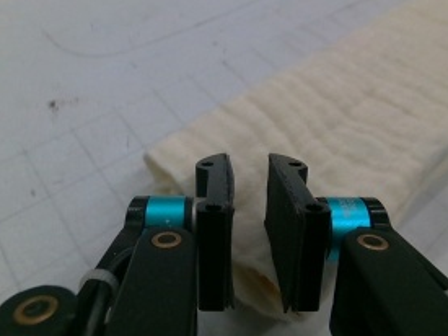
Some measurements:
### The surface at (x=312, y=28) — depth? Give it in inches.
7.9 inches

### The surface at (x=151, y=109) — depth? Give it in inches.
6.0 inches

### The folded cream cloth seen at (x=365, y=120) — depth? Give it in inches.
5.2 inches

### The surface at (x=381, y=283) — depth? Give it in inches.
2.3 inches

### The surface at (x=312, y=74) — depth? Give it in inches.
5.8 inches

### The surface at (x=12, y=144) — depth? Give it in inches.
5.4 inches

